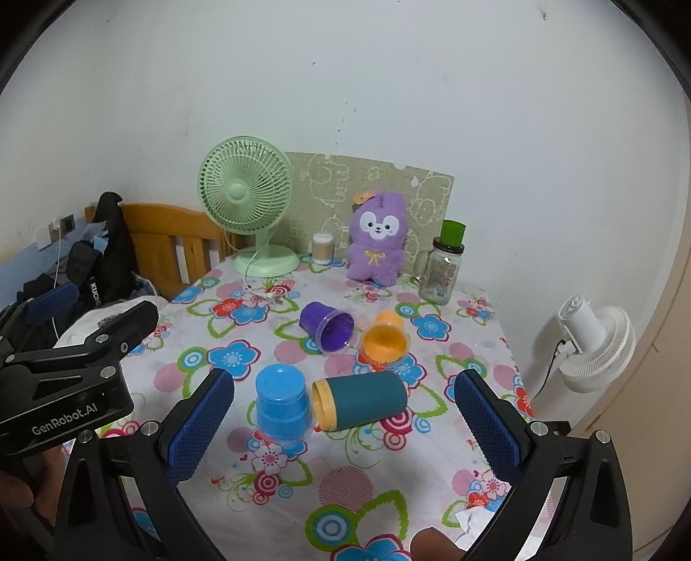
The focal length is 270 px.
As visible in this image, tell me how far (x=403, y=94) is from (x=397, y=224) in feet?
1.09

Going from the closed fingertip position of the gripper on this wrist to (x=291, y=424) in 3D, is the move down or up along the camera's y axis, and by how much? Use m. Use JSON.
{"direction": "down", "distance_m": 0.104}

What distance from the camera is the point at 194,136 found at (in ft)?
2.03

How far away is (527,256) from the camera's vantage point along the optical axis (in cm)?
62.0

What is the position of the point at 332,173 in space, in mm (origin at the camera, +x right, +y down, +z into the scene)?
(-27, -312, 630)

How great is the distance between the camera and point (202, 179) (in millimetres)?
475

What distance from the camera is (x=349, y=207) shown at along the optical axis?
2.184ft

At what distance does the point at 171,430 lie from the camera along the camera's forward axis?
6.3 cm

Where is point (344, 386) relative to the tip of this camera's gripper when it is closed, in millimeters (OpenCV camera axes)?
(0, 69, 166)

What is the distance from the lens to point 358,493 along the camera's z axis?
23.0cm

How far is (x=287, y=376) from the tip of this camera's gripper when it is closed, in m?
0.16

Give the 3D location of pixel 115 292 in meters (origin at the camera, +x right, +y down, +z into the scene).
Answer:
(-0.848, -0.013, 0.722)

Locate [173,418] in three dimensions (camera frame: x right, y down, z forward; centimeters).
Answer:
(-5.7, 4.1, 6.9)

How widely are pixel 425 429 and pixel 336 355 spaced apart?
18.1 centimetres

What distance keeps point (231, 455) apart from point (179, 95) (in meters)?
0.96

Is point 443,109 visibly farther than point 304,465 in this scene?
Yes

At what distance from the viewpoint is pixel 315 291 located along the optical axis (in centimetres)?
58.5

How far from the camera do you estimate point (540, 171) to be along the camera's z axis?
50.3 centimetres

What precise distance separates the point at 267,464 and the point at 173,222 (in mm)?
807

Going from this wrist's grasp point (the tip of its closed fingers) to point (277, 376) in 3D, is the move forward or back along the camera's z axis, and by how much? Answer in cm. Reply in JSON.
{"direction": "forward", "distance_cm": 14.0}

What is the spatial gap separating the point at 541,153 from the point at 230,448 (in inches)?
34.84

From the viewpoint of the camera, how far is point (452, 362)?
1.385ft

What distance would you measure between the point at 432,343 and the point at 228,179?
1.661ft

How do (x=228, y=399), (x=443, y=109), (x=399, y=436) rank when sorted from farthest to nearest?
(x=443, y=109), (x=399, y=436), (x=228, y=399)

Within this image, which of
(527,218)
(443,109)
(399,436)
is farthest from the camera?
(527,218)

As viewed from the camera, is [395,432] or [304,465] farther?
[395,432]
